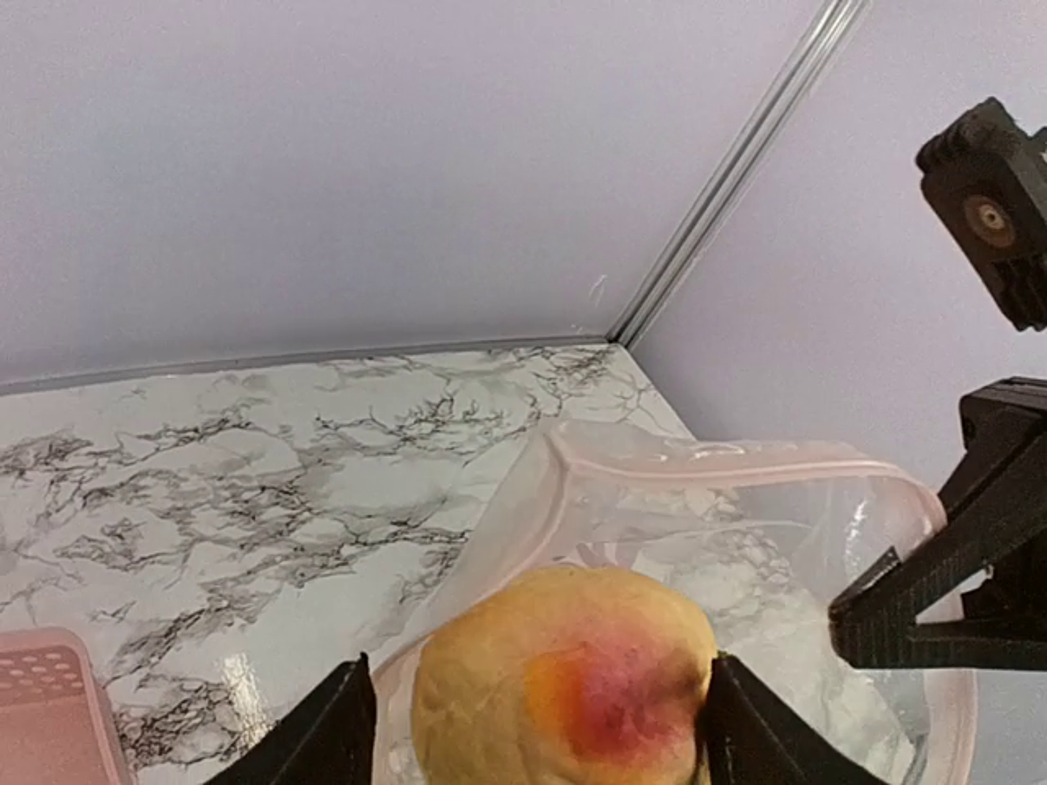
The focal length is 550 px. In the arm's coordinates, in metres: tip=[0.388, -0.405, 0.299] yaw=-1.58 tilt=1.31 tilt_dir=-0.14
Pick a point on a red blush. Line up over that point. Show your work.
Red blush: at (565, 679)
Where the gripper would land: (539, 690)
Gap right in the image ≈ -0.004 m
Gap up in the image ≈ -0.005 m
Image right, in the arm's axes = (cos(yaw), sin(yaw)) = (cos(-1.58), sin(-1.58)) = (-0.009, -1.000)
Image up, in the arm's axes = (-sin(yaw), cos(yaw)) = (1.000, -0.009)
Move = gap right * image right + gap up * image up = -0.004 * (-0.009, -1.000) + (-0.005) * (1.000, -0.009) = (-0.005, 0.004) m
Target = tip + move = (0.388, -0.405) + (-0.005, 0.004) = (0.383, -0.401) m
Length of the move = sqrt((-0.005)^2 + 0.004^2) = 0.006 m
Lined up before moving (within 0.02 m)? 0.006 < 0.02, so yes
